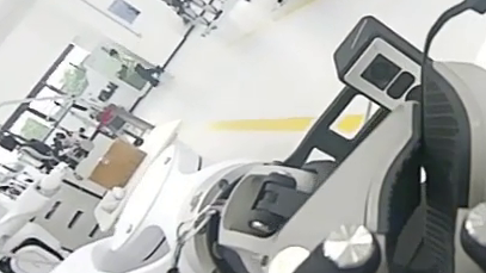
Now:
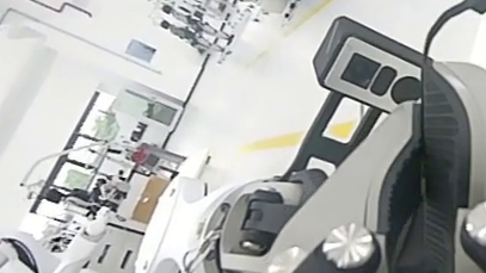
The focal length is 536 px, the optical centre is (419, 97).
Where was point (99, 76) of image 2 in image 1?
[76, 29]
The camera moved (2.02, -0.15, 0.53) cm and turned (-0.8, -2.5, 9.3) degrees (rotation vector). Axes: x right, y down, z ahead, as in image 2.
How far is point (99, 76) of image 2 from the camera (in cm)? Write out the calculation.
Match in image 1: (76, 29)
Lens distortion: too large to triangulate
Depth: about 638.7 cm
